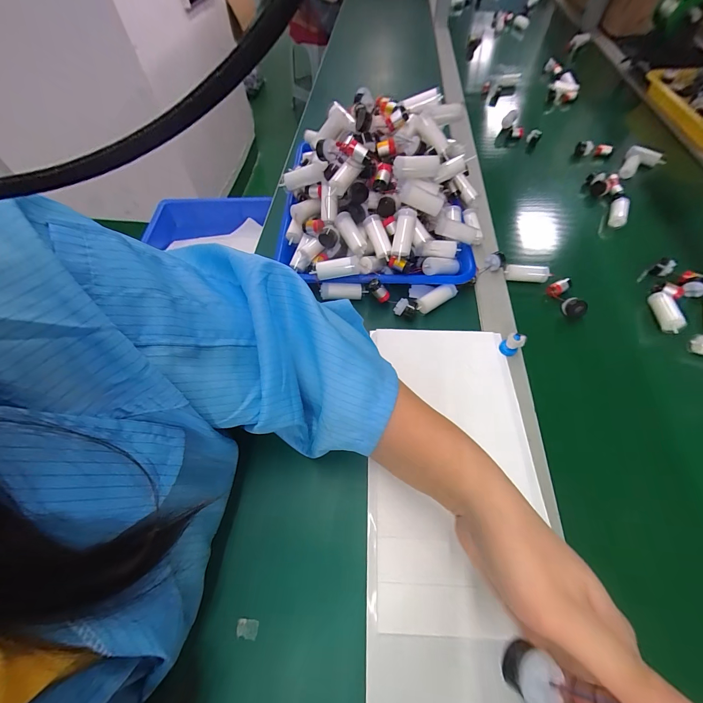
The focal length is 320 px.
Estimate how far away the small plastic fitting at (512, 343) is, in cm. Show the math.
Edges: (501, 354), (524, 335)
Physical size ~ 3.2 cm
Size in the image = sqrt((524 - 501)**2 + (354 - 335)**2) = 30 px
Distance = focal length * physical size / size in the image = 320 * 3.2 / 30 = 34.1 cm
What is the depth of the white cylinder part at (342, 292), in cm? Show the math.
Edges: (319, 292), (365, 292)
Physical size ~ 5.5 cm
Size in the image = 365 - 319 = 46 px
Distance = focal length * physical size / size in the image = 320 * 5.5 / 46 = 38.3 cm
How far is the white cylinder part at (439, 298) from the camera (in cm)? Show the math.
Edges: (416, 309), (455, 286)
Physical size ~ 5.5 cm
Size in the image = sqrt((455 - 416)**2 + (309 - 286)**2) = 45 px
Distance = focal length * physical size / size in the image = 320 * 5.5 / 45 = 39.1 cm
